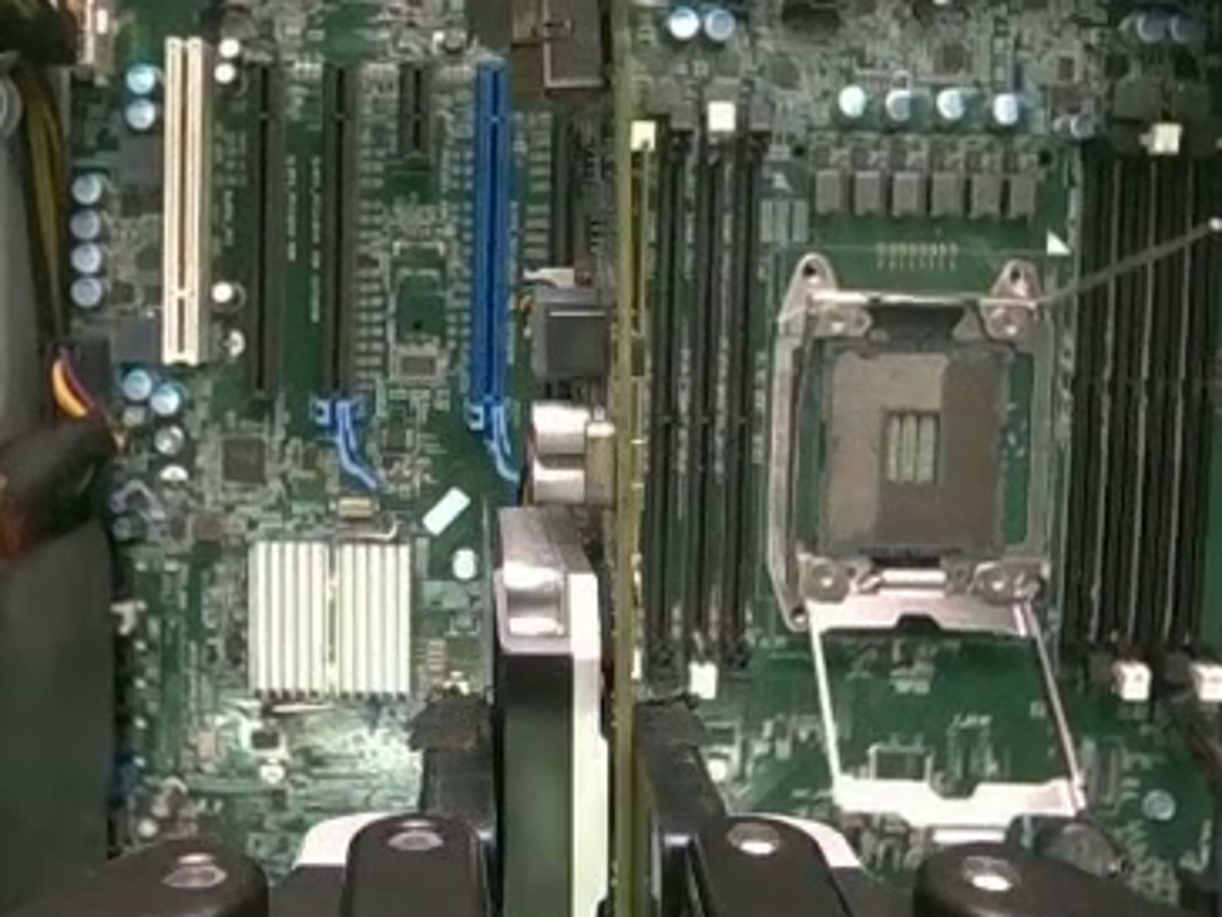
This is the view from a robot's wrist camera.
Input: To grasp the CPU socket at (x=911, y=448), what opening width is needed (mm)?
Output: The width across the CPU socket at (x=911, y=448) works out to 79mm.
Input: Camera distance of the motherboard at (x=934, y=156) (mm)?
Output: In this image, the depth of the motherboard at (x=934, y=156) is roughly 357mm.
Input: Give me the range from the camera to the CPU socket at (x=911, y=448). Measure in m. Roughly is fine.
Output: The CPU socket at (x=911, y=448) lies at roughly 0.36m from the camera.
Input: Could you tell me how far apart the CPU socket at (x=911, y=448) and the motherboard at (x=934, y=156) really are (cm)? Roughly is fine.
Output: A straight line from the CPU socket at (x=911, y=448) to the motherboard at (x=934, y=156) would be 8cm long.
